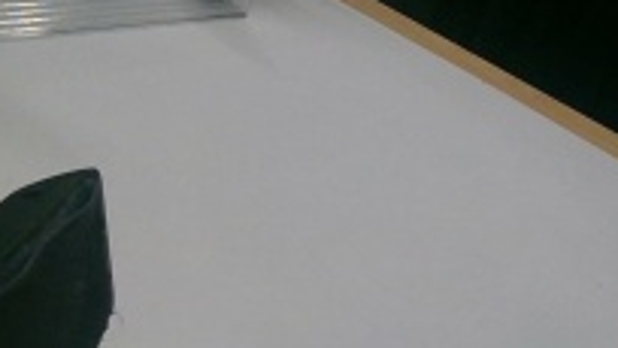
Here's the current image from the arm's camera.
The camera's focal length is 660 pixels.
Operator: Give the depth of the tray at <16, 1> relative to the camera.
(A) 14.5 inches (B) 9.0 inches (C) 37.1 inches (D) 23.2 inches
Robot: (A) 14.5 inches
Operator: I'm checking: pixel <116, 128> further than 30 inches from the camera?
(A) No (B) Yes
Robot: (A) No
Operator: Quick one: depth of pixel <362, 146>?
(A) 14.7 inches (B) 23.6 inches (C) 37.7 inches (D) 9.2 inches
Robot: (A) 14.7 inches
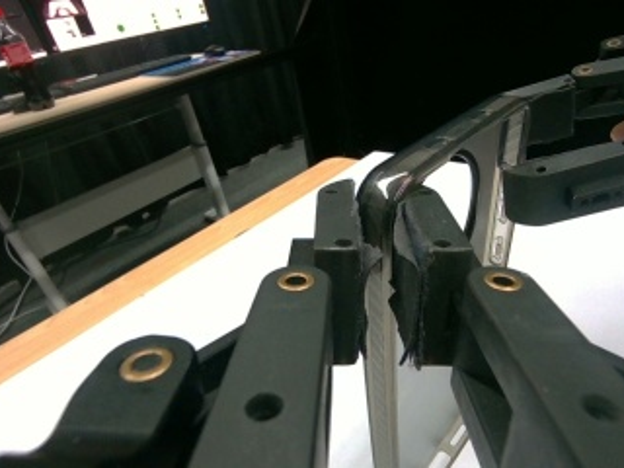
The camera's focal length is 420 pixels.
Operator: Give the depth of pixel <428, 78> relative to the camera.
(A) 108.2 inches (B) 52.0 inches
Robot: (B) 52.0 inches
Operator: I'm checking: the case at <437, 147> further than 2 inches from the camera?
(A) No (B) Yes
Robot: (B) Yes
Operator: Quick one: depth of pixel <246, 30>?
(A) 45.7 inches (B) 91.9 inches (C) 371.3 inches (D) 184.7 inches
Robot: (B) 91.9 inches
